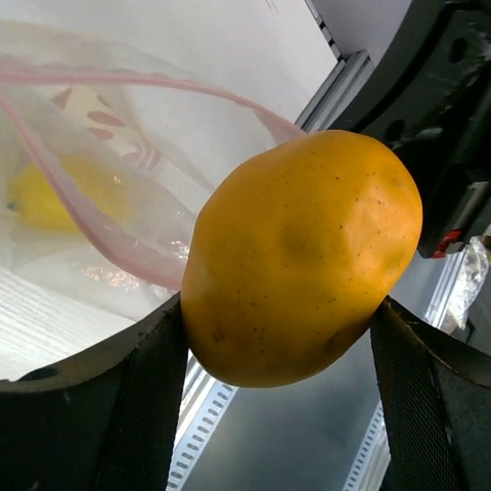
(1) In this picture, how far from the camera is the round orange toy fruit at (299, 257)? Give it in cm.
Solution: The round orange toy fruit at (299, 257) sits about 11 centimetres away.
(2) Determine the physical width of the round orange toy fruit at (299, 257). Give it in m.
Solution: 0.06 metres wide.
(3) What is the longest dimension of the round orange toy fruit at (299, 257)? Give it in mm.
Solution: It's about 86 millimetres long.
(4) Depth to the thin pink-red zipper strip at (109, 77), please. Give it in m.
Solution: Close to 0.38 metres.
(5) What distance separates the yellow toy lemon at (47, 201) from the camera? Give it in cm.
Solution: It's about 34 centimetres away.
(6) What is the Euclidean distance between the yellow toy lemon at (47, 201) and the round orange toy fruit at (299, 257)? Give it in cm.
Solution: It's about 32 centimetres.
